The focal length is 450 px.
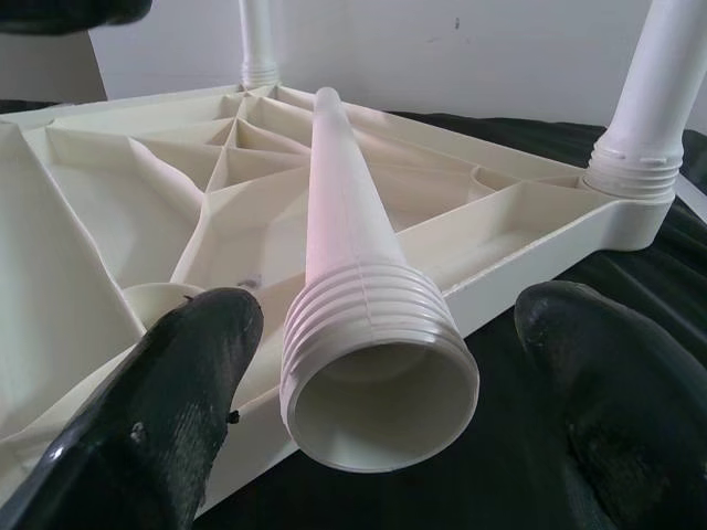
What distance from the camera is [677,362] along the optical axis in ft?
0.211

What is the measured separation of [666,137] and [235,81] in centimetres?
54.4

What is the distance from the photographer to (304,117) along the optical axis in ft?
1.498

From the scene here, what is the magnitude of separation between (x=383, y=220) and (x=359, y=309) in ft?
0.280

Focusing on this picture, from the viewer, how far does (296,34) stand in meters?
0.603

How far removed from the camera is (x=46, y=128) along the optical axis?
42.4 cm

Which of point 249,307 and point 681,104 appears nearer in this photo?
point 249,307

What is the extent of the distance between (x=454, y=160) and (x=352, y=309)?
0.878 ft

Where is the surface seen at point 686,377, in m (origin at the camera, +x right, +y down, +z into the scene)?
(0.047, 0.017, 0.063)

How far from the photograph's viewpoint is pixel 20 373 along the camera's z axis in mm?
178

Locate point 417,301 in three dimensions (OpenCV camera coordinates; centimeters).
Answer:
(1.5, 1.1, 10.7)

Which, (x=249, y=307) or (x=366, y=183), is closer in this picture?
(x=249, y=307)

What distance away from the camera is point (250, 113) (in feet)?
1.733

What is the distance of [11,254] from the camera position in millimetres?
252

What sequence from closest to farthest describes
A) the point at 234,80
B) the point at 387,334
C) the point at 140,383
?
the point at 140,383, the point at 387,334, the point at 234,80

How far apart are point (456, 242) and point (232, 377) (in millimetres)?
215

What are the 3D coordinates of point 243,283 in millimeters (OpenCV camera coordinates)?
(-61, 14, 247)

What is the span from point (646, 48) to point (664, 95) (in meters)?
0.029

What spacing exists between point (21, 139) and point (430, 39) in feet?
1.572

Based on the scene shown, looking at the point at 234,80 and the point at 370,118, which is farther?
the point at 234,80

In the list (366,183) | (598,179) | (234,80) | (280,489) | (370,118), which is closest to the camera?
(280,489)

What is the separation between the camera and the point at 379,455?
4.47 inches

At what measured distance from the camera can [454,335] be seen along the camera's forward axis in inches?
4.13
